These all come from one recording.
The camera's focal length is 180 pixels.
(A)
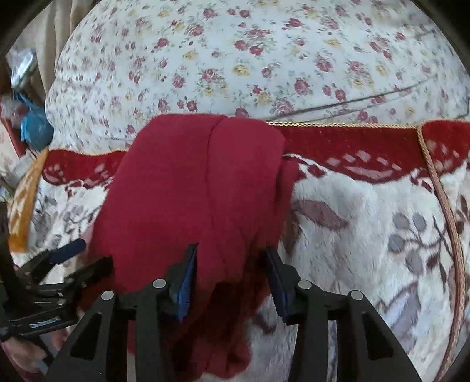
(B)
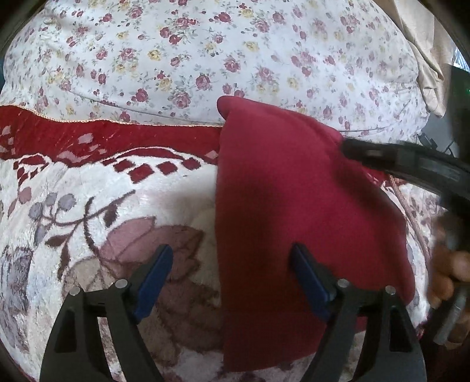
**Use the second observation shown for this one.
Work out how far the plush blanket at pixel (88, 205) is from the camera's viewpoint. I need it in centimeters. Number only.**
14.6

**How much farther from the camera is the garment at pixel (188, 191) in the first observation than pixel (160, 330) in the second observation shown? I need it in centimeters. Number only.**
5.7

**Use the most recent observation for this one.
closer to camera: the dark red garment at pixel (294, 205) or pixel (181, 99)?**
dark red garment at pixel (294, 205)

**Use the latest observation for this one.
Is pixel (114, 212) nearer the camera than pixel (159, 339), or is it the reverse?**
pixel (159, 339)

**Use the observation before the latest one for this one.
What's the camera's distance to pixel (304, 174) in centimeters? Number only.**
19.6

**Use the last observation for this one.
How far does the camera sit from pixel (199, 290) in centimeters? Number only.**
12.5

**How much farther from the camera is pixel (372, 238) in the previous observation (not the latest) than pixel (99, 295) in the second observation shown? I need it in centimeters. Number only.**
7.6

